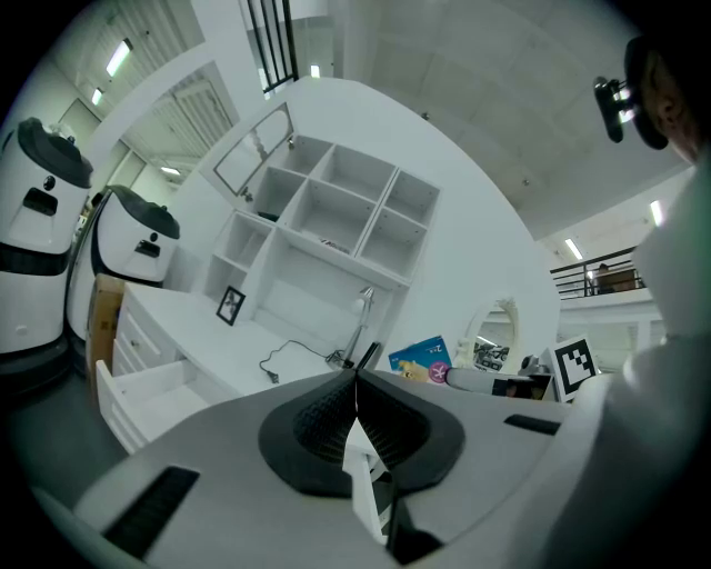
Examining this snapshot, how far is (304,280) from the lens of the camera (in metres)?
0.94

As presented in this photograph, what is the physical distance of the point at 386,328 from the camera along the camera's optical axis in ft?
2.61

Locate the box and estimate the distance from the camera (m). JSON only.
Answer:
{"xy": [420, 359], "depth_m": 0.220}

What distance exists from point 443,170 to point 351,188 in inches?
32.85

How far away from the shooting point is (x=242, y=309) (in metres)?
0.73

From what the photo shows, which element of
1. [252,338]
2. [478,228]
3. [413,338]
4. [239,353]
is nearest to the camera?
[239,353]

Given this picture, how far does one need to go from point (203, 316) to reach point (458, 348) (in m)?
1.37

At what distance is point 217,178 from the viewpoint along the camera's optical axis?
1.751 ft

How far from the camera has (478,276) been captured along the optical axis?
1.03m

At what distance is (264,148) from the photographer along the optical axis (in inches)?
26.74

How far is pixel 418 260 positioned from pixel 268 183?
95.5cm

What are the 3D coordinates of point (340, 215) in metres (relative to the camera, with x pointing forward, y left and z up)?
(0.992, 0.079, 0.442)

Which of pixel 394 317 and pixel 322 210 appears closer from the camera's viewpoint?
pixel 394 317

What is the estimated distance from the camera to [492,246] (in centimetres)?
107.3

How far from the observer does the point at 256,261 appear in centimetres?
70.1

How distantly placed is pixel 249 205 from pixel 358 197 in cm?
61.0

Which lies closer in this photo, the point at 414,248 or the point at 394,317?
the point at 394,317

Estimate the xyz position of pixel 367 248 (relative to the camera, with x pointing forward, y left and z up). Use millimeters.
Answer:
(984, -83, 226)

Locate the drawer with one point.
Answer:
[150, 389]
